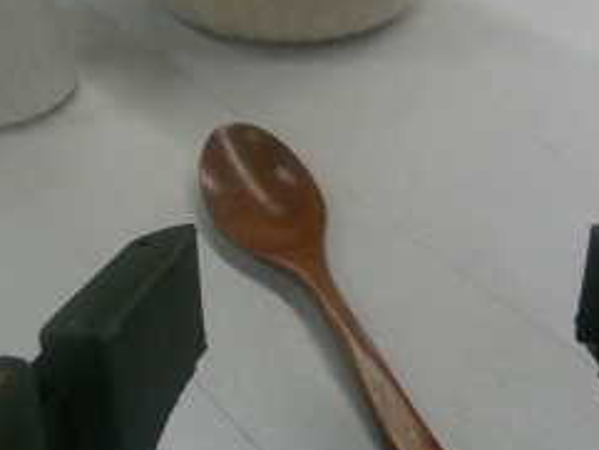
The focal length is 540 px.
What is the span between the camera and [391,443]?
0.150 m

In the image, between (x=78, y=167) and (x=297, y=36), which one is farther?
(x=297, y=36)

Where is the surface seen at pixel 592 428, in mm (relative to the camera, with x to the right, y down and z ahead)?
(89, 62, 157)

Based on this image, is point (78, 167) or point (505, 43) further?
point (505, 43)

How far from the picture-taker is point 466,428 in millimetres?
157

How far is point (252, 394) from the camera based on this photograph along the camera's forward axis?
0.166 metres

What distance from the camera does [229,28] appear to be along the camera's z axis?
0.271m

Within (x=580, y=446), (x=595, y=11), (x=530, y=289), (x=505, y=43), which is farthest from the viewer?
(x=595, y=11)

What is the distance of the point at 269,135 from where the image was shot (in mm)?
222

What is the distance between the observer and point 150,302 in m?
0.078

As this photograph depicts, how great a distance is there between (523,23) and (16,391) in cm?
32.6

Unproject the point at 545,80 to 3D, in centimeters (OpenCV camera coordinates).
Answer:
(12.8, -7.5, 27.1)

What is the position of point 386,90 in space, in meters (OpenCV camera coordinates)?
(0.044, -0.066, 0.265)

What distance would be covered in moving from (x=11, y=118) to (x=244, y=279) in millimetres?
132

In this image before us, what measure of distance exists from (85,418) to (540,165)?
0.216 meters

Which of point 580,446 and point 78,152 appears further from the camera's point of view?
point 78,152

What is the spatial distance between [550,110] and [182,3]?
0.622 feet

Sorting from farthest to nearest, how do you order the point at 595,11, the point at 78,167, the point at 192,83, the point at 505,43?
the point at 595,11 → the point at 505,43 → the point at 192,83 → the point at 78,167

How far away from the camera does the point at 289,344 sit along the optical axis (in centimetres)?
17.7

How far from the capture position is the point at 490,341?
0.176 meters

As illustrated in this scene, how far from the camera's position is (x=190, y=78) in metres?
0.273

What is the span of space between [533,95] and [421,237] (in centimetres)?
11.6

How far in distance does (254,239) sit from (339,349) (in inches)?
1.96
